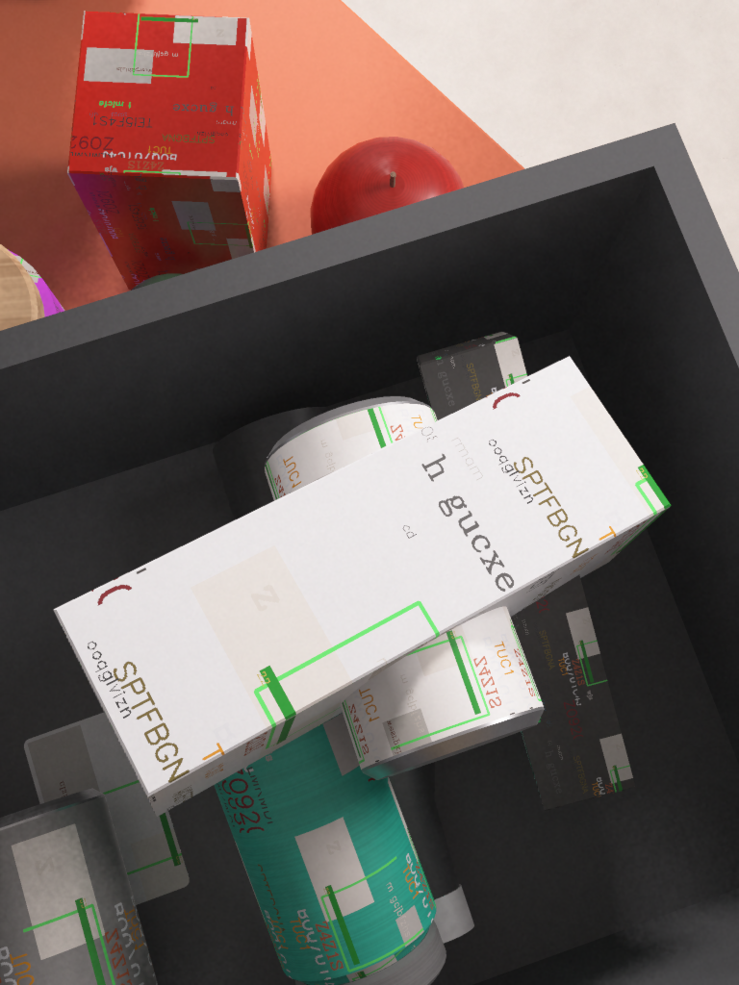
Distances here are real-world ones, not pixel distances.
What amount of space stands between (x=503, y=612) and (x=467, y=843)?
0.174 meters

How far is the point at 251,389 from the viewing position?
1.606 ft

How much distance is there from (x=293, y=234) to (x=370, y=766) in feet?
0.997

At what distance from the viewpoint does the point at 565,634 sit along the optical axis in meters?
0.433

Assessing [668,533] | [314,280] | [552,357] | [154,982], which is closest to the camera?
[314,280]

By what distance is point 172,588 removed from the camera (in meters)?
0.353

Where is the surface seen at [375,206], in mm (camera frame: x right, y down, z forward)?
(3, -128, 504)

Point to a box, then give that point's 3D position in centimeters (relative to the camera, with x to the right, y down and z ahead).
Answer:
(170,140), at (-7.9, -14.1, 45.0)

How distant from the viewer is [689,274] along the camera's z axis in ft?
1.309

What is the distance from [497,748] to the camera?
52.0 cm

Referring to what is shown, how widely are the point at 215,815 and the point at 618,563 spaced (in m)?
0.222

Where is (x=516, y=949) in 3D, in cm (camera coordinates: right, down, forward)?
(6.5, 20.4, 50.3)

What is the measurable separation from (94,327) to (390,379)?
0.190m

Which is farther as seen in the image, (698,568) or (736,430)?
(698,568)

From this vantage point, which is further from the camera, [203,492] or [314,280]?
[203,492]

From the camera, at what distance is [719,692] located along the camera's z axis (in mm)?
514

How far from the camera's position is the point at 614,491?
1.266 feet

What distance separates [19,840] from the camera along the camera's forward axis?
0.447m
